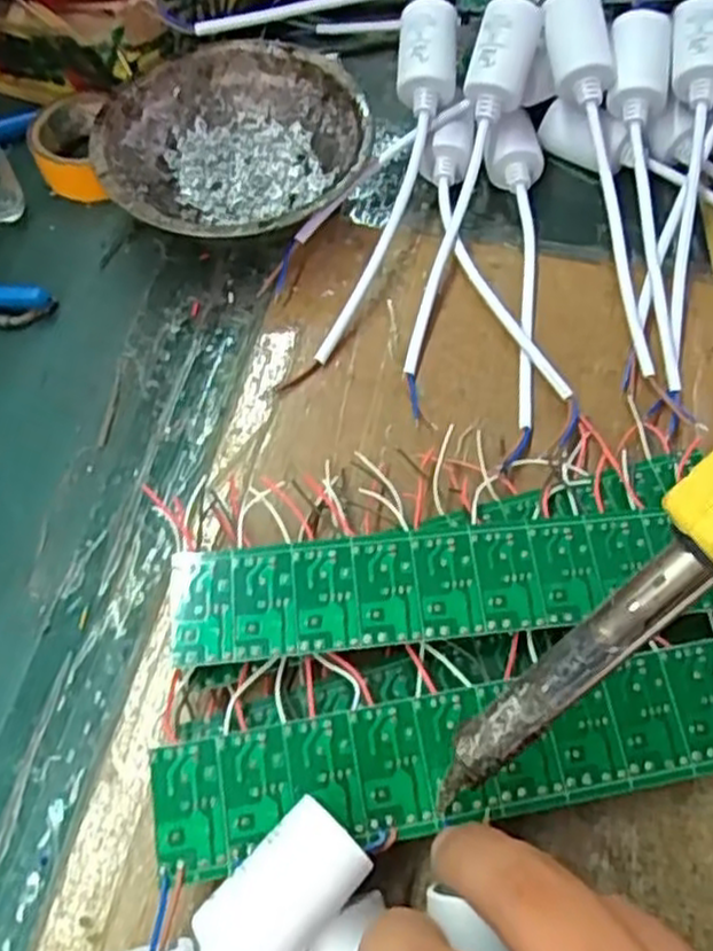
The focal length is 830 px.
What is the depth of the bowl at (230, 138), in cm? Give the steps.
Opposite edges: (89, 138), (372, 138)
Physical size ≈ 13.6 cm
Size in the image = 372 − 89 = 283 px
Depth = focal length × physical size ÷ size in the image = 830 × 13.6 ÷ 283 = 39.9 cm
